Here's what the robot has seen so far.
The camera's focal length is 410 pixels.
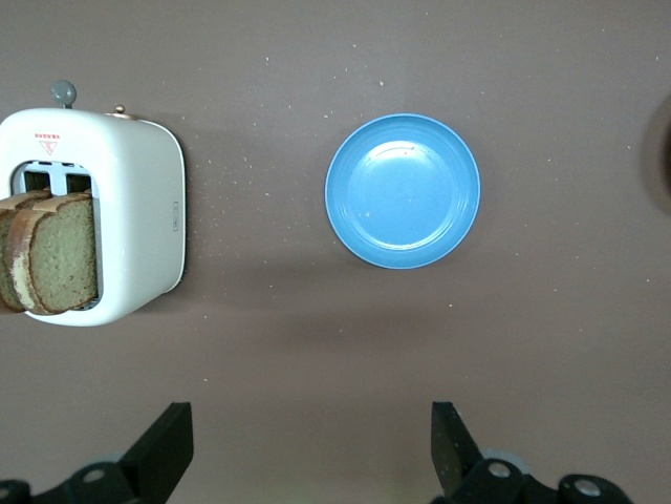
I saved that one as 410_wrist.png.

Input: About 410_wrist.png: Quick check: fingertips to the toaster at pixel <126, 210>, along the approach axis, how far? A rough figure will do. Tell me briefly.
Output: About 0.25 m.
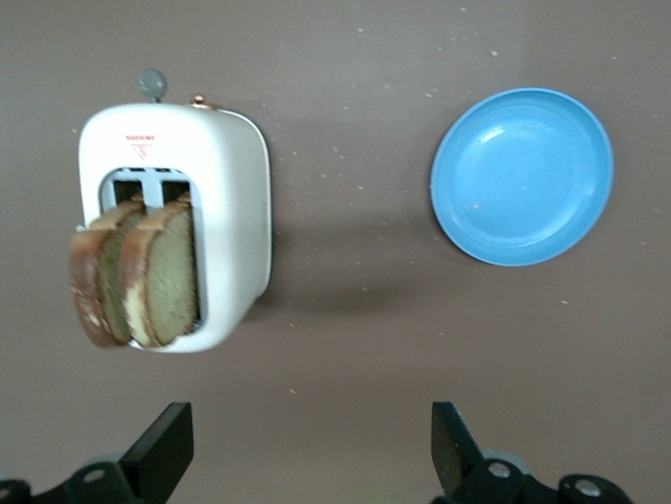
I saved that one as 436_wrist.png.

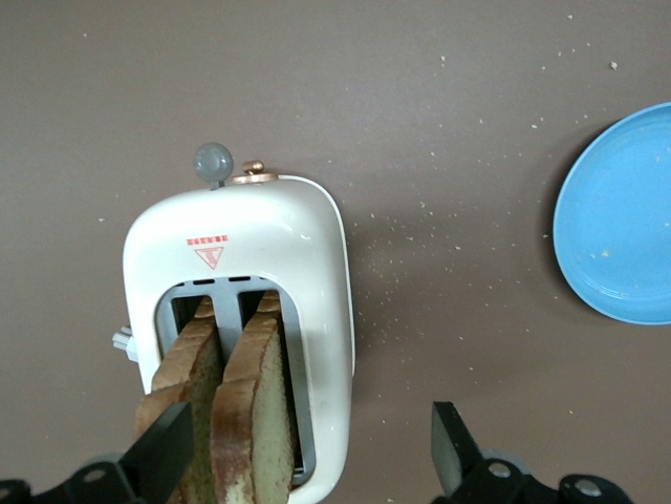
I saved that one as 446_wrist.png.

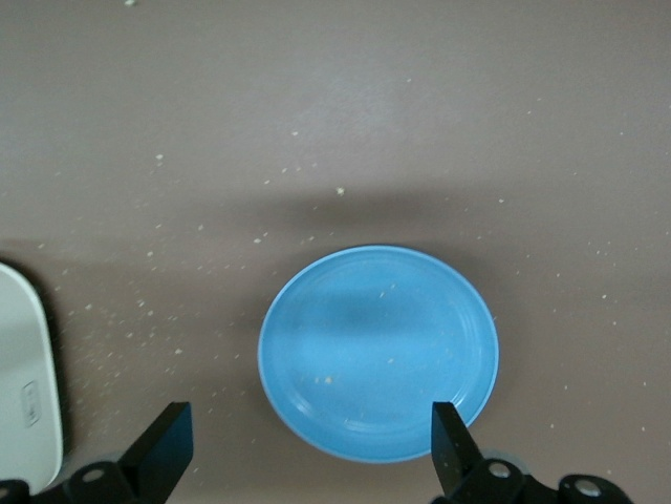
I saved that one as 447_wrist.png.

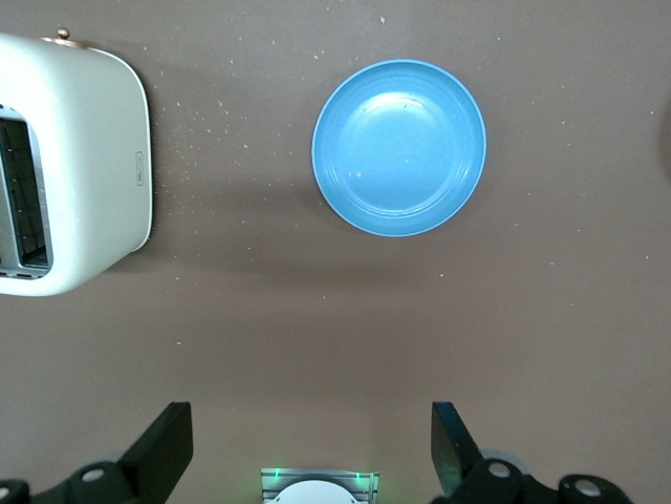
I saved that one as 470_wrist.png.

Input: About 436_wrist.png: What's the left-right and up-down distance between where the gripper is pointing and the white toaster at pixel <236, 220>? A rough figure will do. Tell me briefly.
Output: 0.08 m left and 0.08 m up.
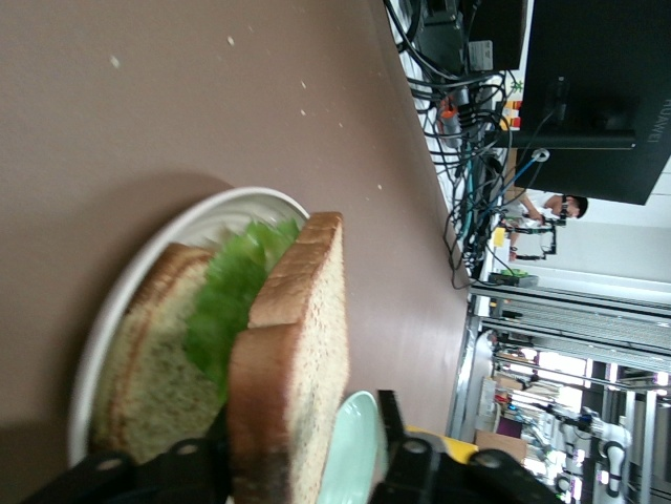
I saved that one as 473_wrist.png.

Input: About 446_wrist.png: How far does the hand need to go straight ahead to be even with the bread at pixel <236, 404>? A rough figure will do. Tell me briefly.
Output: 0.02 m from the fingertips.
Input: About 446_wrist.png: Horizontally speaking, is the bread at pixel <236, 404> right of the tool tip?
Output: No
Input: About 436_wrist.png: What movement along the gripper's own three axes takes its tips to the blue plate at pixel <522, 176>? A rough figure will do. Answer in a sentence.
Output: The move is 0.22 m right, 0.13 m up and 0.32 m forward.
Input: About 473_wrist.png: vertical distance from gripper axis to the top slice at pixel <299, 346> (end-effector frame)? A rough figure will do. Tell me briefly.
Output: 0.04 m up relative to the gripper axis.
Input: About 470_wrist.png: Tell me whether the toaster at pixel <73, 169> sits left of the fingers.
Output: Yes
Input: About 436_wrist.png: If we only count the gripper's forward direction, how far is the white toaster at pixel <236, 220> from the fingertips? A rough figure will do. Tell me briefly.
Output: Looks like 0.20 m.
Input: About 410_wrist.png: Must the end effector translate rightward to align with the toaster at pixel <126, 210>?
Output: No
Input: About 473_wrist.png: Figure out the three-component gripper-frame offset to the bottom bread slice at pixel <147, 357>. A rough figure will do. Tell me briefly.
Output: Approximately 0.07 m left, 0.02 m up and 0.00 m forward.
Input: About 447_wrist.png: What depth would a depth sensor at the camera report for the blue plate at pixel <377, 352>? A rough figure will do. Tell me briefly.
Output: 0.36 m from the camera.
